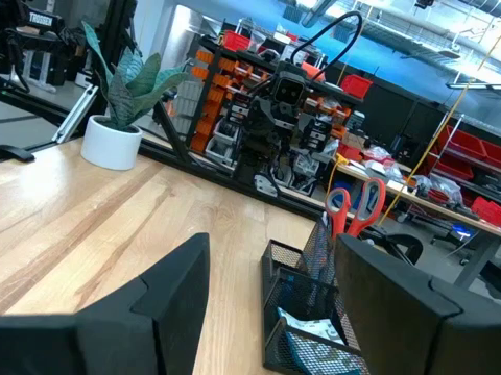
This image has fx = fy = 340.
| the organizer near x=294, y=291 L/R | Right. |
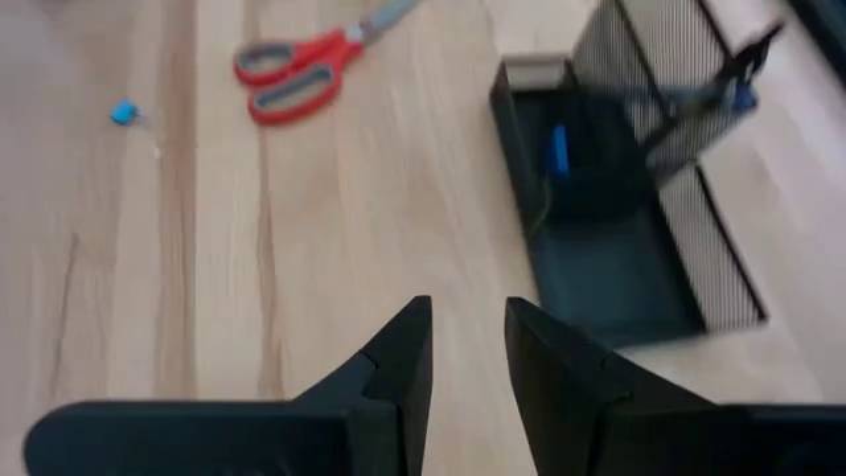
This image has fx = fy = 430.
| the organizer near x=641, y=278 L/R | Right. |
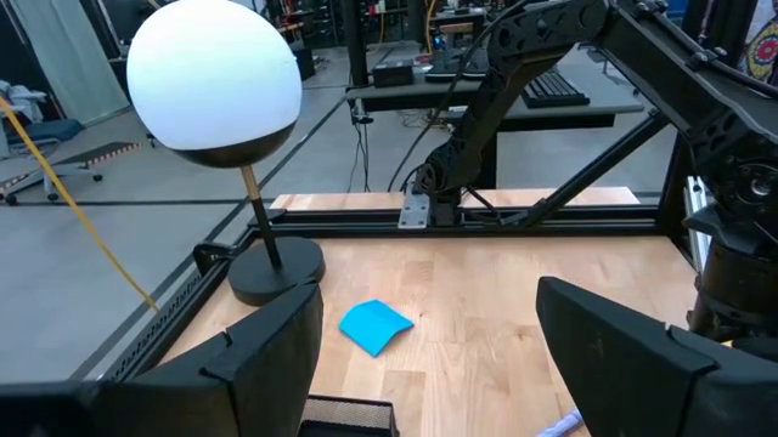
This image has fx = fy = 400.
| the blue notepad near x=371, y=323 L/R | Left. |
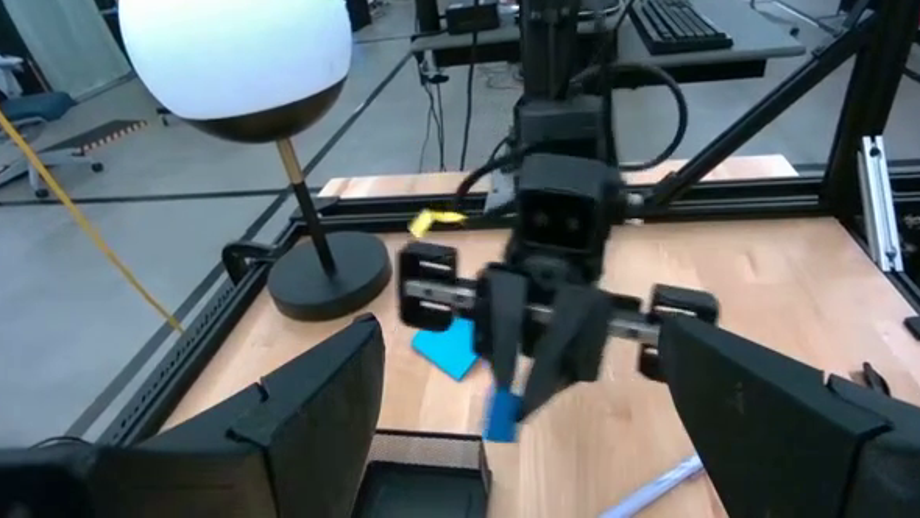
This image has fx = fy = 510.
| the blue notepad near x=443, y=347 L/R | Left. |
